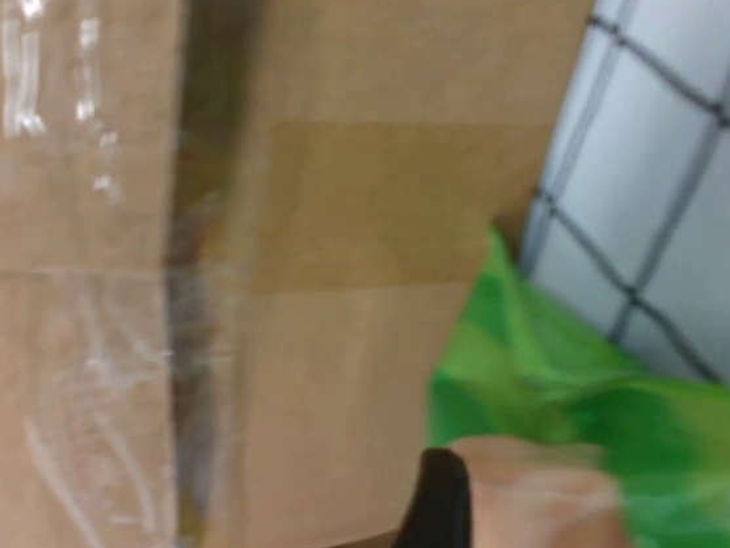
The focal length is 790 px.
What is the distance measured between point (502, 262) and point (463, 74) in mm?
49

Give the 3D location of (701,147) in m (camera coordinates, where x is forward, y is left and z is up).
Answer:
(0.175, -0.074, 0.028)

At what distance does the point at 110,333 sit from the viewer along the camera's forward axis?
0.608 ft

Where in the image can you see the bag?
[615, 412]

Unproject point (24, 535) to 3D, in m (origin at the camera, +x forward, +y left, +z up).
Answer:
(0.210, 0.090, -0.069)

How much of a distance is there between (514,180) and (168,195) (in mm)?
96

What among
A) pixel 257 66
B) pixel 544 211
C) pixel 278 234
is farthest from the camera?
pixel 544 211

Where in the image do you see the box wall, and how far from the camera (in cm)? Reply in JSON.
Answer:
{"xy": [286, 226], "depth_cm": 19.0}

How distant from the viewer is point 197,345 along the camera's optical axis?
0.654 feet

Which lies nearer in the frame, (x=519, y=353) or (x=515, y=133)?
(x=519, y=353)

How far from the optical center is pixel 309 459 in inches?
9.90

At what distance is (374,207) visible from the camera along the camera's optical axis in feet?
0.656

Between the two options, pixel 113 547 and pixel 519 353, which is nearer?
pixel 519 353

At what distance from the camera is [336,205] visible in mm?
194

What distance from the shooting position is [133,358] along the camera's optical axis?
0.631 feet

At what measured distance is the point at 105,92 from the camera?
15.2cm

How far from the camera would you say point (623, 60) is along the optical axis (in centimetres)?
19.8

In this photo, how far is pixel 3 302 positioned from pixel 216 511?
10.6 cm

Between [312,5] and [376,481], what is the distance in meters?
0.173
